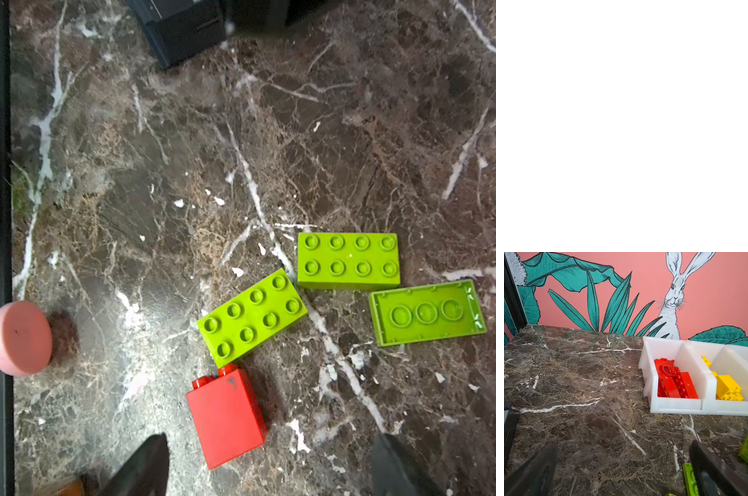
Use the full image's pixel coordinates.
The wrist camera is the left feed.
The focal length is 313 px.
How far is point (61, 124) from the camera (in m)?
0.264
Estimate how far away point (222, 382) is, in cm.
17.3
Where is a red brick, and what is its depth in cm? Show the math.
Location: (226, 416)
Endpoints: (195, 426), (257, 403)
Apparent size = √((257 - 195)² + (426 - 403)²) = 66 px
Physical size ≈ 3.5 cm
Depth = focal length × physical size / apparent size = 313 × 3.5 / 66 = 16.6 cm
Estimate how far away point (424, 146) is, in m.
0.238
